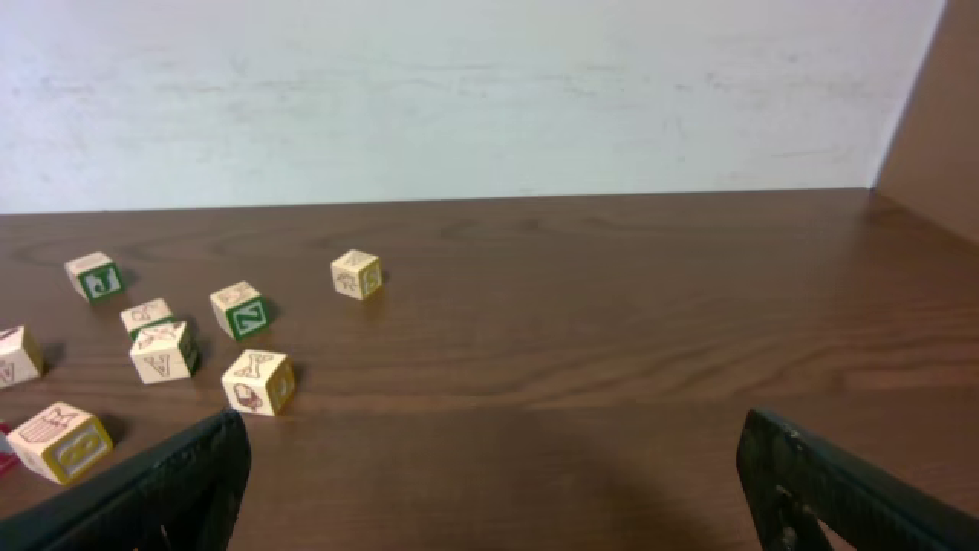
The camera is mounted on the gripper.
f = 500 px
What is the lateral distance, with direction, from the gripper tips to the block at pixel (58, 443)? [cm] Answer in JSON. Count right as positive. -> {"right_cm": -23.4}
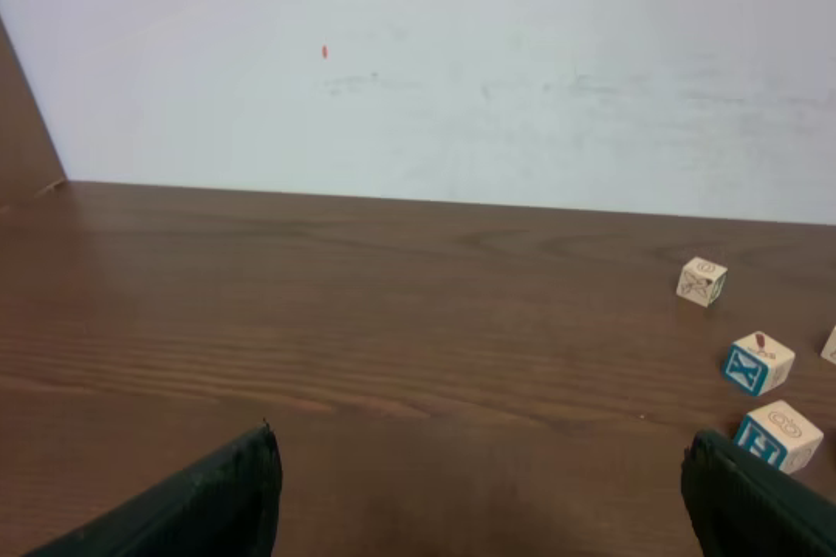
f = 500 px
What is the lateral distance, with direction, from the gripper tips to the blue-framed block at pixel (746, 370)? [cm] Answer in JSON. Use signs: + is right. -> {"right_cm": 18.4}
